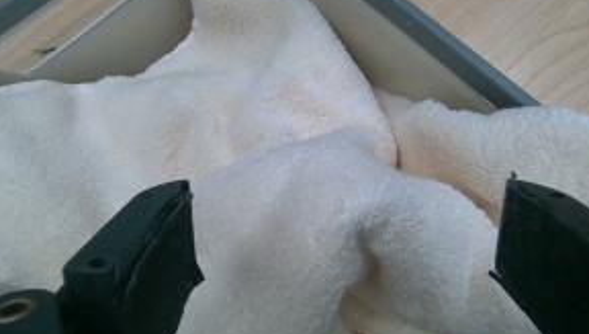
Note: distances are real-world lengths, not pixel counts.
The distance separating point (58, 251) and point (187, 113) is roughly 77 millimeters.
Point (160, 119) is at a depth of 195 millimeters.
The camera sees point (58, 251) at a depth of 148 millimeters.
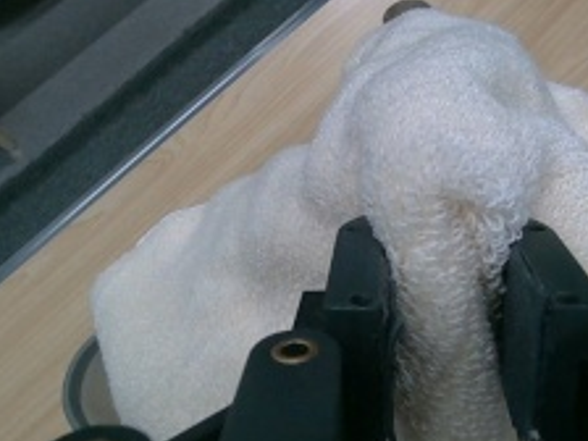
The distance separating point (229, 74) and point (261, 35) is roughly 145 millimeters.
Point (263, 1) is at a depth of 1528 millimeters.
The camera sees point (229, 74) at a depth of 1421 millimeters.
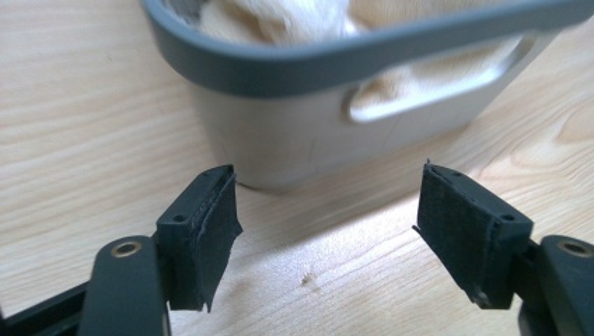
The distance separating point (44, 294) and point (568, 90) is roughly 356 millimeters.
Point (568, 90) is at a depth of 236 millimeters.
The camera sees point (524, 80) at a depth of 237 millimeters.
